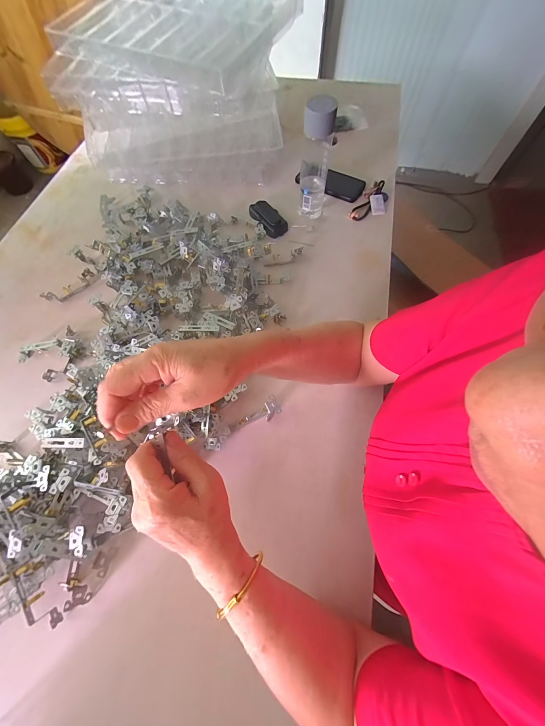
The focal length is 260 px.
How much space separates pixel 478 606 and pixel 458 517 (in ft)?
0.18

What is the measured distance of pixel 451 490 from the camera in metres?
0.22

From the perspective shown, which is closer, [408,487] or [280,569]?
[408,487]

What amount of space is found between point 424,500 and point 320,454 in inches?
7.65

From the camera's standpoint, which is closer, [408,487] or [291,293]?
[408,487]

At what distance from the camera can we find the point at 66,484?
365 mm

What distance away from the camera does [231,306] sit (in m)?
0.47

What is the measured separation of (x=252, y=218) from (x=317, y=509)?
614 mm

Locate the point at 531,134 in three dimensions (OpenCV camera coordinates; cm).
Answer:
(148.1, -130.9, 148.7)

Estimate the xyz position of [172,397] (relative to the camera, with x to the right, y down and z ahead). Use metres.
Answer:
(-0.087, 0.030, 0.225)

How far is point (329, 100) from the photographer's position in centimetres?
45.7

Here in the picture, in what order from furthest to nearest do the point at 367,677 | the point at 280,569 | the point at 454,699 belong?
the point at 280,569, the point at 367,677, the point at 454,699

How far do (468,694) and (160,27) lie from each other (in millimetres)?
1076

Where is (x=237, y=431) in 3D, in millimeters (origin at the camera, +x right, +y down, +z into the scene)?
(-57, 111, 426)

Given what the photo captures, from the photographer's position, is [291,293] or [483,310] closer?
[483,310]

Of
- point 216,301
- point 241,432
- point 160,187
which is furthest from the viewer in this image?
point 160,187

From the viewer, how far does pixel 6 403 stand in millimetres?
468

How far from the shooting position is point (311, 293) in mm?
540

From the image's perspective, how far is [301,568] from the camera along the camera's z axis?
347 mm

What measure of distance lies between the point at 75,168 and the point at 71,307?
491 mm

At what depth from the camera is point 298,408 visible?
443mm

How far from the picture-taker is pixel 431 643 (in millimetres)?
206

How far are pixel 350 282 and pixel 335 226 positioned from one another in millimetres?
170
